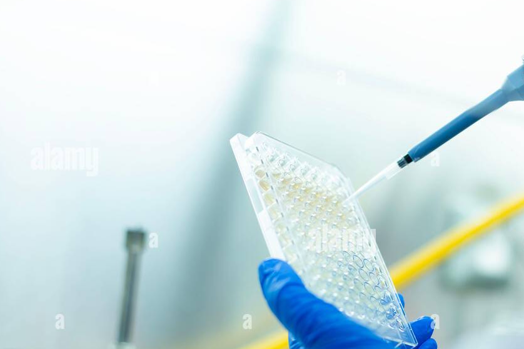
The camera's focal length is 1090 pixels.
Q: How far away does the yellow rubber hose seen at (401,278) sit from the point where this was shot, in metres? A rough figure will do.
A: 0.92m.
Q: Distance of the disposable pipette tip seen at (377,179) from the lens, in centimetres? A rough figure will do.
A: 61cm.
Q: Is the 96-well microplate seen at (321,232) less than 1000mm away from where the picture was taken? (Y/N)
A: Y.
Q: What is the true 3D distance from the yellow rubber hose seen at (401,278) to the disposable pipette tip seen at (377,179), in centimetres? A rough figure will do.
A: 31cm.
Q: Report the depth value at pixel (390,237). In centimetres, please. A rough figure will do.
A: 99cm.
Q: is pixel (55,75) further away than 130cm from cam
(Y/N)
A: N.
